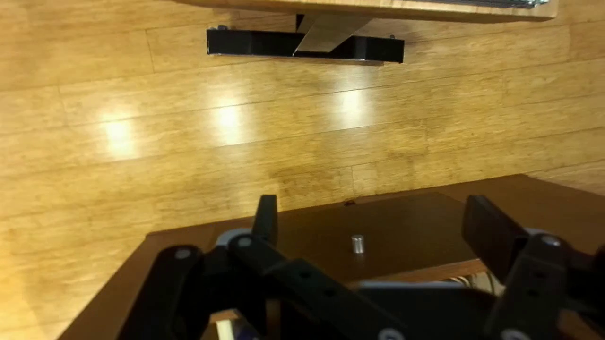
the surface at (x=114, y=88) distance from viewpoint: 1.11 m.
distance from the surface at (x=229, y=140) to the surface at (x=226, y=207): 0.24 m.
viewer distance to the surface at (x=89, y=230): 1.18 m.
nearer to lens (the surface at (x=482, y=40) / the surface at (x=40, y=56)): The surface at (x=40, y=56).
